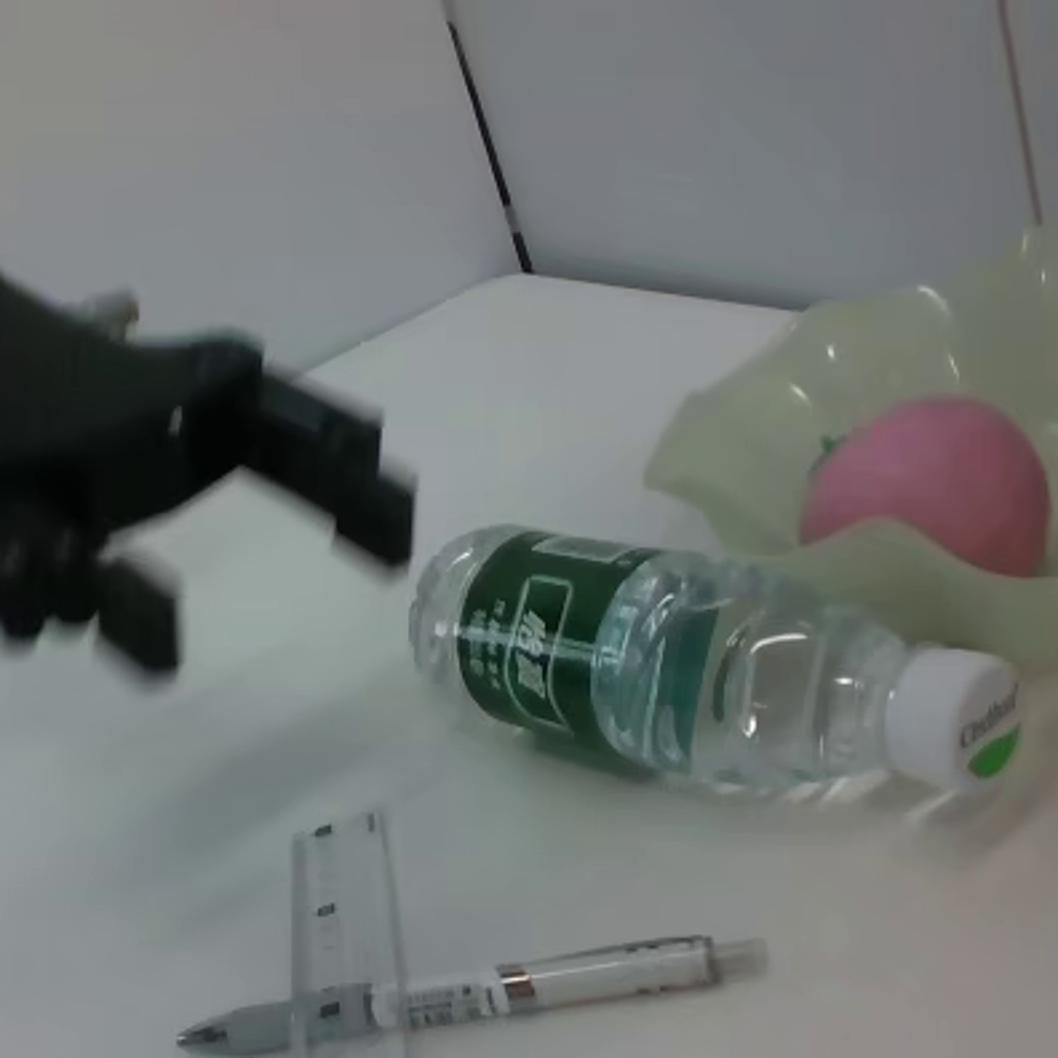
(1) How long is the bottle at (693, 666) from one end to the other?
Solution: Around 7.1 inches.
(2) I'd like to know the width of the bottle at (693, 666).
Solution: Around 2.3 inches.
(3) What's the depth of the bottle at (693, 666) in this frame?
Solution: Around 16.4 inches.
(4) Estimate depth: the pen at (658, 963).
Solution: Around 15.1 inches.
